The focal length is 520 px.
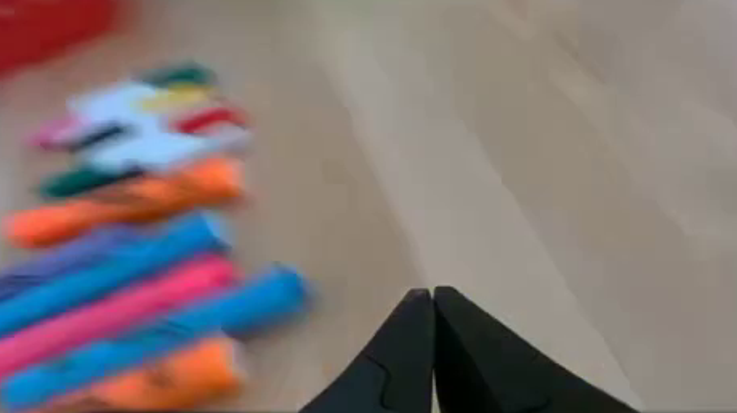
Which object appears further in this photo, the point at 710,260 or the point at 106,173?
the point at 106,173

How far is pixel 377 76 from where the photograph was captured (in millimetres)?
279

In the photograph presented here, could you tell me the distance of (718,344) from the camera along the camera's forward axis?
154mm

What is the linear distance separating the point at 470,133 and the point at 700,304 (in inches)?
4.53

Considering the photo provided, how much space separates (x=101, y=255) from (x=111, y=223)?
2.5cm

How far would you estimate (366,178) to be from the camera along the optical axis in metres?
0.23

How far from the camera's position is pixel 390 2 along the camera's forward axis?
0.32 m

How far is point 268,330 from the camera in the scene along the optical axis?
0.20 metres

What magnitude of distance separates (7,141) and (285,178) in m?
0.21

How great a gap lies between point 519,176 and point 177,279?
146mm

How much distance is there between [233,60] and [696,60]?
9.89 inches

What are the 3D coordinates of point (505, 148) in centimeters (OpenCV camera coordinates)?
(6.0, -2.5, 22.6)

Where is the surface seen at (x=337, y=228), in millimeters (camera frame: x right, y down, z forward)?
(-13, 9, 221)

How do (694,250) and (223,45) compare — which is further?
(223,45)

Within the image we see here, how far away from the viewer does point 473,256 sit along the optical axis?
0.641ft

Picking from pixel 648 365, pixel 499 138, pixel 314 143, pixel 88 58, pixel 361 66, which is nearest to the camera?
pixel 648 365

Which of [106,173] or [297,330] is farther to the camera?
[106,173]

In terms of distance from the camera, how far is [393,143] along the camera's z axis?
24.5cm

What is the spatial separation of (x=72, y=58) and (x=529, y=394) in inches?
16.39

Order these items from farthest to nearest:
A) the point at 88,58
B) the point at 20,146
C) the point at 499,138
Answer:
the point at 88,58, the point at 20,146, the point at 499,138

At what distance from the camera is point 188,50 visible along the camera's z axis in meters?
0.35

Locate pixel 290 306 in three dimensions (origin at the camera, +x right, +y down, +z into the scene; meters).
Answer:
(-0.029, 0.038, 0.195)

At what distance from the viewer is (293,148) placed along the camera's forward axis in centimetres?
25.9
